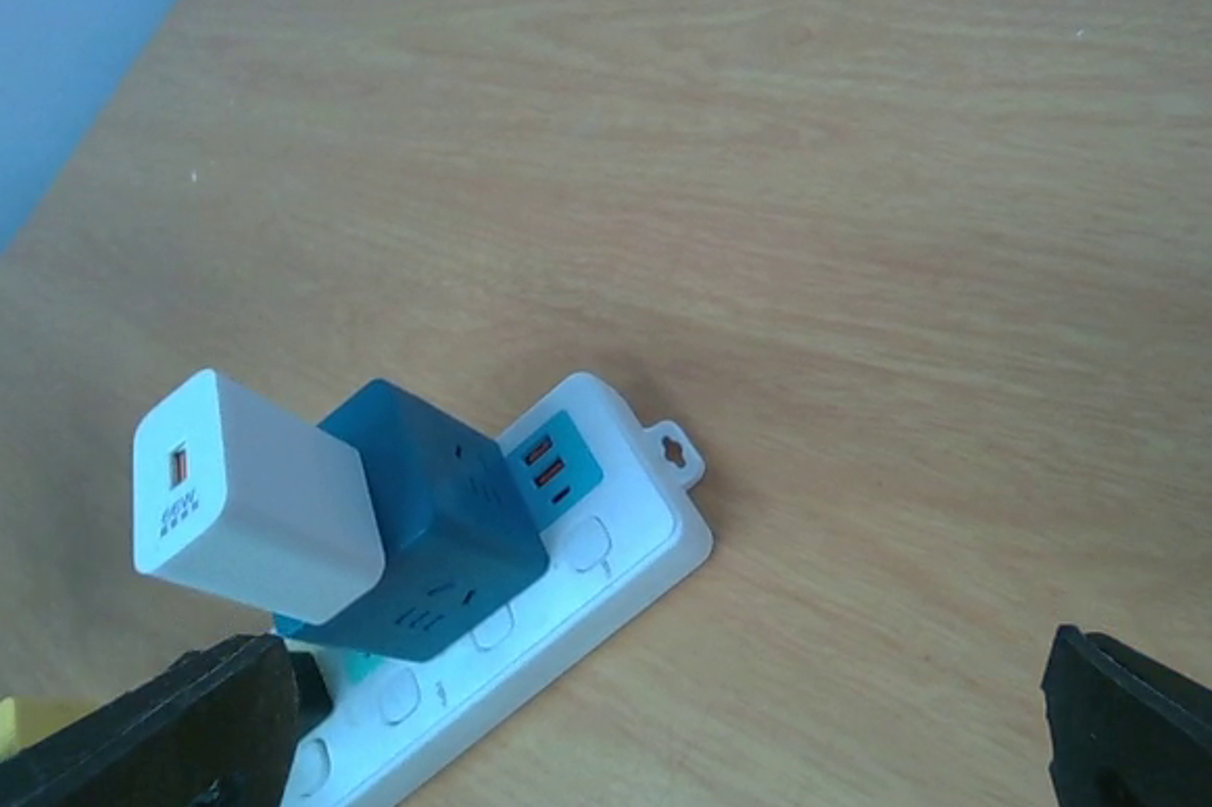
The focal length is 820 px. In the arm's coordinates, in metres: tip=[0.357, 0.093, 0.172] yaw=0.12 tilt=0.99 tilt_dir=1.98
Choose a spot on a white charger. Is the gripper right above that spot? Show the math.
White charger: pixel (253, 503)
Going straight down, the gripper lands at: (907, 757)
Error right in the picture ≈ -0.115 m
Error up in the picture ≈ 0.047 m
Picture right, in the arm's axes = (cos(yaw), sin(yaw)) = (cos(0.12), sin(0.12)) = (0.993, 0.120)
Picture up, in the arm's axes = (-sin(yaw), cos(yaw)) = (-0.120, 0.993)
Move = error right · picture right + error up · picture up = -0.115 · (0.993, 0.120) + 0.047 · (-0.120, 0.993) = (-0.120, 0.033) m
Target = tip + move = (0.357, 0.093) + (-0.120, 0.033) = (0.237, 0.126) m
Distance to move = √((-0.120)² + 0.033²) = 0.124 m
Lined up (within 0.02 m)? 0.124 ≥ 0.02, so no
